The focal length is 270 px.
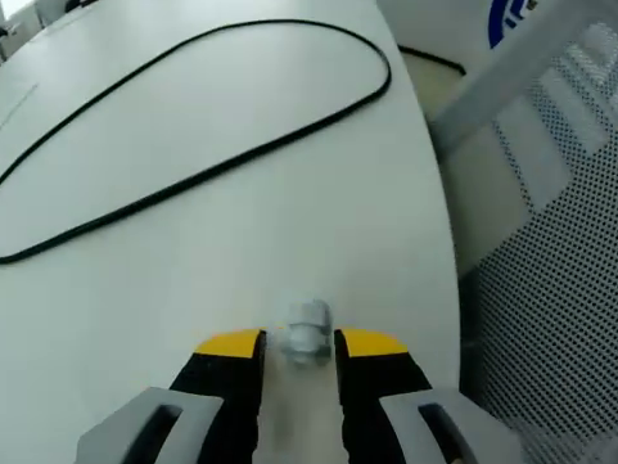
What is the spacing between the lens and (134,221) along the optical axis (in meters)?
0.146

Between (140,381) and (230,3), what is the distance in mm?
564

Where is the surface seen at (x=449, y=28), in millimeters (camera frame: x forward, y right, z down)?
(1552, 1187, -1626)

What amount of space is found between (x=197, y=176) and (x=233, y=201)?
3.2 centimetres

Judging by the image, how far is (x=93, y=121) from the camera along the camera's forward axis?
18.3 cm

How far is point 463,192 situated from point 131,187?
0.248 meters

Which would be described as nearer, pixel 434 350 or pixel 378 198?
pixel 434 350

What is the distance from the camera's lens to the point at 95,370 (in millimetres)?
101

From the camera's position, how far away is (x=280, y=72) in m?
0.235

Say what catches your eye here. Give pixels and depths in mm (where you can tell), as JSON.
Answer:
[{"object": "white table", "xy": [206, 258], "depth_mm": 143}, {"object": "cable gland", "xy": [306, 323]}, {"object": "black cable", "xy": [195, 179]}]

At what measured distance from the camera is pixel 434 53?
1791 millimetres

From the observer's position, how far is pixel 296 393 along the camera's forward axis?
0.380ft

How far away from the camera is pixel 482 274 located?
0.531ft

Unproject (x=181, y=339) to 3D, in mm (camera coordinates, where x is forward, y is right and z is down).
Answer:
(120, -64, 56)

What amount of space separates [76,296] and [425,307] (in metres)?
0.209

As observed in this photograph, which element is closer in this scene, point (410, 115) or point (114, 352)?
point (114, 352)

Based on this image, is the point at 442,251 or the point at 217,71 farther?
the point at 217,71

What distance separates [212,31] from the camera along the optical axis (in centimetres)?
27.6
